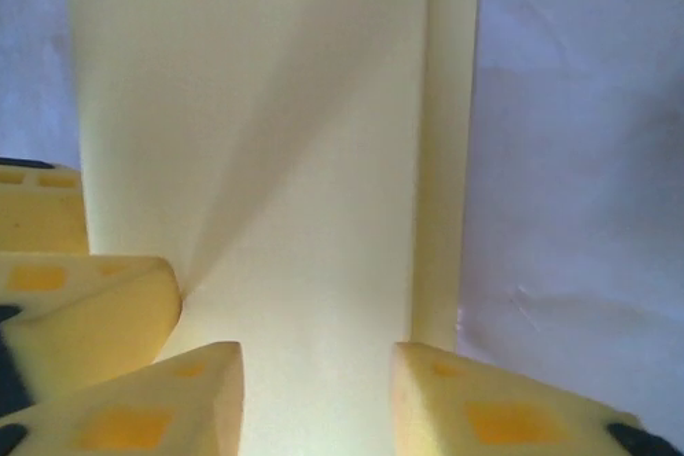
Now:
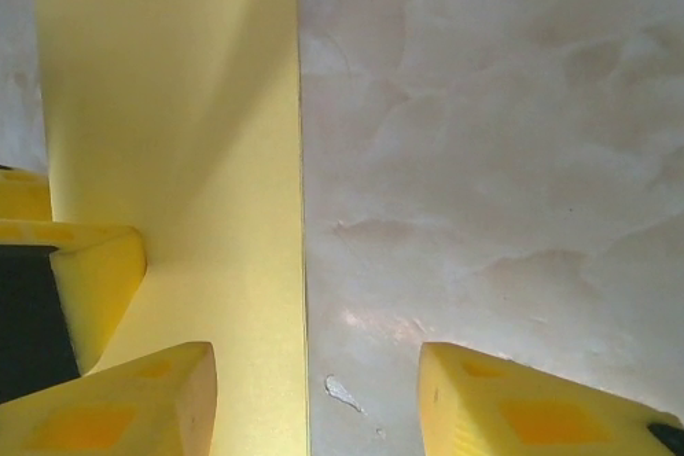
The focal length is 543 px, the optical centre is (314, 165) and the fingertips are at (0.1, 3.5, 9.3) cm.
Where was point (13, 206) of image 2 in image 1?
[40, 221]
